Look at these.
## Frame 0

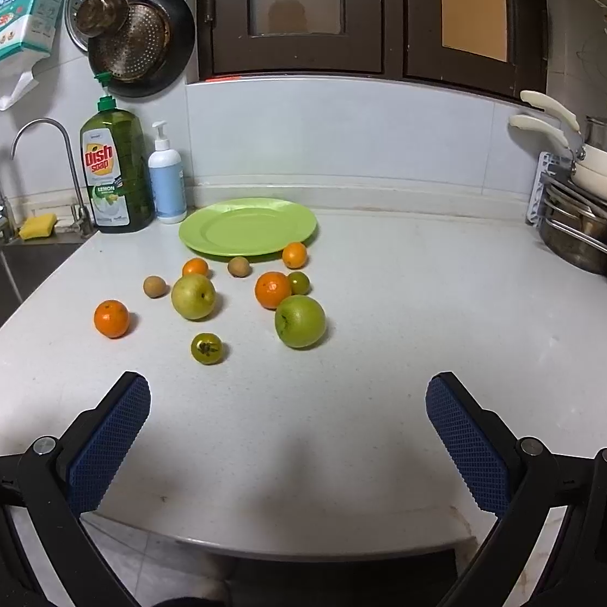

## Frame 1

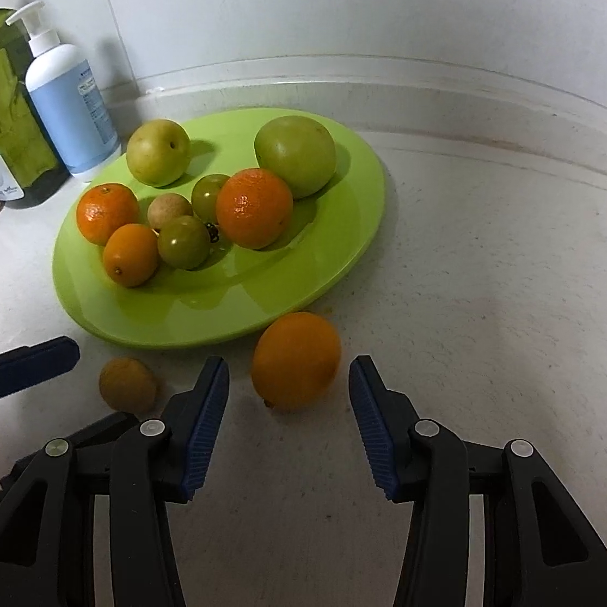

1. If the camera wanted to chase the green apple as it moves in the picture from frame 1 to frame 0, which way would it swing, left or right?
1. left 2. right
2. right
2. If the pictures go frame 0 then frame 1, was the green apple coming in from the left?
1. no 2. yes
1. no
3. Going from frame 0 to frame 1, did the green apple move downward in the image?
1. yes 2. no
2. no
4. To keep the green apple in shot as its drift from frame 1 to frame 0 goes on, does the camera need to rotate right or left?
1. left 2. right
2. right
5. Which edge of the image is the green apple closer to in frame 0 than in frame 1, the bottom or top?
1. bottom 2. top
1. bottom
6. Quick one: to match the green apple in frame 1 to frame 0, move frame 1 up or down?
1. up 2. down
2. down
